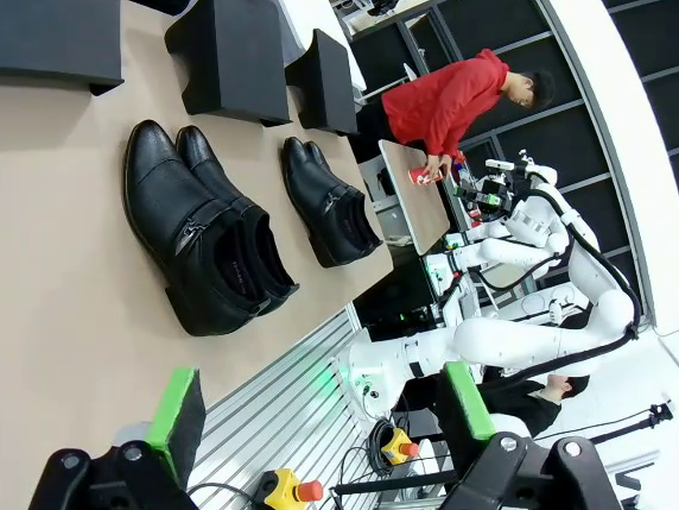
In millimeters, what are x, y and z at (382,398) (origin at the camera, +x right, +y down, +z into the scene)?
(114, 372, 1074)

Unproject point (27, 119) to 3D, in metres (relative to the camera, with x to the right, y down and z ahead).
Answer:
(-0.320, -0.141, 0.346)

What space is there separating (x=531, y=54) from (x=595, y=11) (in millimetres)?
992

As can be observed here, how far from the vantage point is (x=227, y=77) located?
1.939ft

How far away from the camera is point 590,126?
4195 mm

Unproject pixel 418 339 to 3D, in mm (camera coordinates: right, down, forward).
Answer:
(196, 208, 1038)

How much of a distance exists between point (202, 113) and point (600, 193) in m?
4.917

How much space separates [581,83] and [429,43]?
197.0cm

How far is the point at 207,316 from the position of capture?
0.450 m

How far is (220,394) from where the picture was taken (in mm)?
493

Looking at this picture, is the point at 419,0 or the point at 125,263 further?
the point at 419,0

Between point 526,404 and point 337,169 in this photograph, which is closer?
point 337,169

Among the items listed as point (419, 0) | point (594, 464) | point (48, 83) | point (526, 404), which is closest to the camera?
point (594, 464)

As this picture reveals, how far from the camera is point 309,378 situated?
93.1 cm

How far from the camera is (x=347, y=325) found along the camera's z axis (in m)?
1.178

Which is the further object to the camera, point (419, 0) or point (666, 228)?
point (419, 0)

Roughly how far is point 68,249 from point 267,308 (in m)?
0.252

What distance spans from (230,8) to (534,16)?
16.537 ft

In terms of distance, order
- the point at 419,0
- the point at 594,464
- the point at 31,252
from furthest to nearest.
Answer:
the point at 419,0, the point at 31,252, the point at 594,464

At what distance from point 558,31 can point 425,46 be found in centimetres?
172.2

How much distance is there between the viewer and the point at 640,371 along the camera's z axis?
3465 millimetres

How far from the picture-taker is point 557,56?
4208 mm

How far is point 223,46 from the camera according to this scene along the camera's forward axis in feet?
1.899
